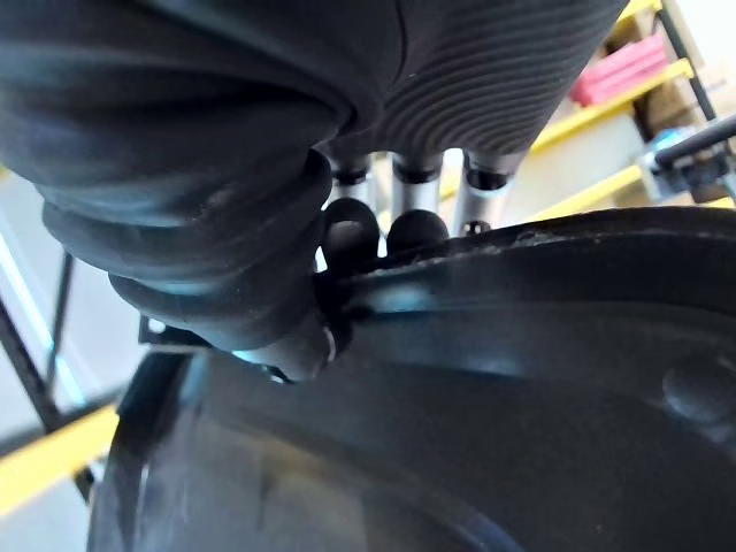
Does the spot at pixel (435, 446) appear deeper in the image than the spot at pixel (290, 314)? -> Yes
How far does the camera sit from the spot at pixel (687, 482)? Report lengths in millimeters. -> Around 81 mm
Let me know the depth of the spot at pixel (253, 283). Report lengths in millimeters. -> Around 75 mm
